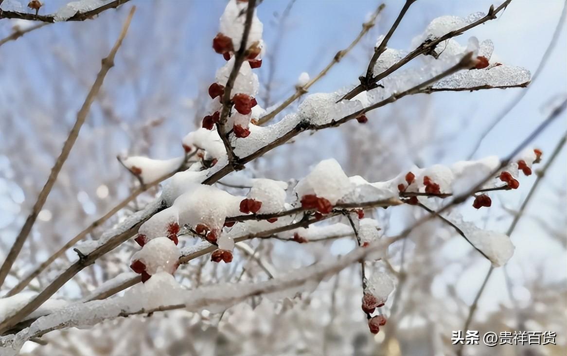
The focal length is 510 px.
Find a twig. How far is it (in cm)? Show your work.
Position in the image: (89, 230)
Opposite edges: (6, 295), (183, 163)
Size in the image = √((183 − 6)² + (295 − 163)²) = 221 px
Real size ≈ 10.5 cm
Depth = focal length × real size ÷ size in the image = 510 × 10.5 ÷ 221 = 24.2 cm
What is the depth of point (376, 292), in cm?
18.2
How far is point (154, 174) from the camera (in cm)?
27.0
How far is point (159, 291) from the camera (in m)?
0.14
